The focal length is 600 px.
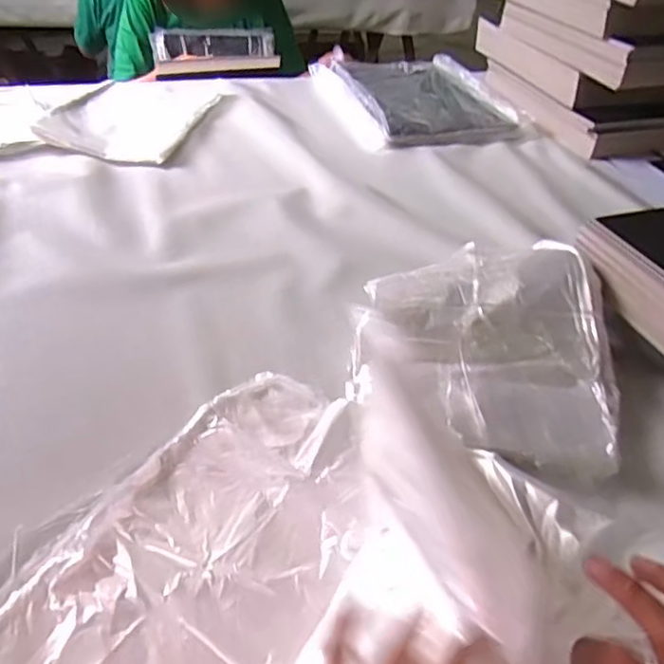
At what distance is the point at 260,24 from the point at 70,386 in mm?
1190

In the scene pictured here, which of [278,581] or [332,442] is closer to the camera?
[278,581]

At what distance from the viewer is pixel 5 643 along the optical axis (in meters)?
0.37

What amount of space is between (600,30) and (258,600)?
0.95 m

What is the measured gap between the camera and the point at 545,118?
1.03 meters

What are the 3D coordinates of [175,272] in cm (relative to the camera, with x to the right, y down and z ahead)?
(-18.1, -6.8, 69.9)

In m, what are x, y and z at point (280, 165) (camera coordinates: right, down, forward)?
(-0.080, -0.258, 0.938)

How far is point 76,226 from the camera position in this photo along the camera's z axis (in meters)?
0.76

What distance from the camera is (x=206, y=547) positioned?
432 mm

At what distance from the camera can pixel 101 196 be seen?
0.82m

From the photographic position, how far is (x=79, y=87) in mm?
1057

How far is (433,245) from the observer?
752 millimetres

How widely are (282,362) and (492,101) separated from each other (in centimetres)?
74.8

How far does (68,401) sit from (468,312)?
1.231 feet

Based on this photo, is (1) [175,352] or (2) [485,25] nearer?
(1) [175,352]

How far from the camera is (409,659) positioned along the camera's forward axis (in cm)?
27.5

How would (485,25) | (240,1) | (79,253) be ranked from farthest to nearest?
(240,1)
(485,25)
(79,253)

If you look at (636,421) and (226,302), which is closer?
(636,421)

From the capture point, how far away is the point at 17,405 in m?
0.54

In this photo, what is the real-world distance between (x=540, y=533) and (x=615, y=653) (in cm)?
10.7

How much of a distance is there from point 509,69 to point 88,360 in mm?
987

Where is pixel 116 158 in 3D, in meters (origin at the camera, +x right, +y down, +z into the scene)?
(-0.320, -0.257, 0.897)

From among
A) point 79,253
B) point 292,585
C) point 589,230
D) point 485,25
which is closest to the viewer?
point 292,585
